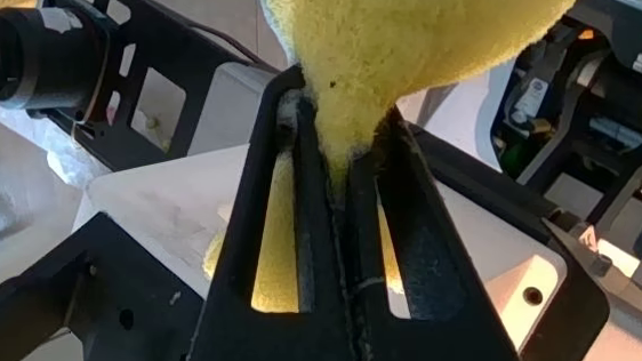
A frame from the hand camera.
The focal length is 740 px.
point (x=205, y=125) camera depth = 0.58 metres.
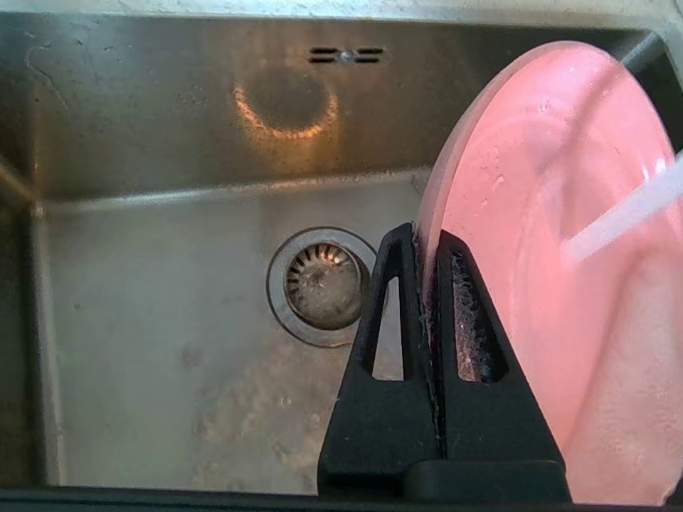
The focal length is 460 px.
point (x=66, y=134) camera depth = 0.31 metres.
